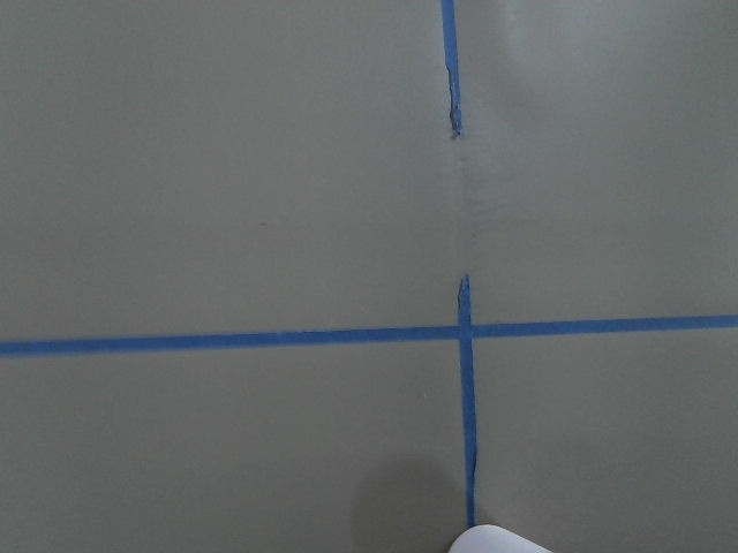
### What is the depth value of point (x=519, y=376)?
15.4 in

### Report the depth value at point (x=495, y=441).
15.1 in

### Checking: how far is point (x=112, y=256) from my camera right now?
13.7 in

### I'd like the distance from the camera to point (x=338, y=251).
14.8 in

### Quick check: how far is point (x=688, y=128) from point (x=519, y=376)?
9.9 in

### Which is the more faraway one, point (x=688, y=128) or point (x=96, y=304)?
point (x=688, y=128)

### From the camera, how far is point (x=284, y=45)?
15.1 in

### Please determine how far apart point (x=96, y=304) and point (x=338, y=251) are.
6.3 in

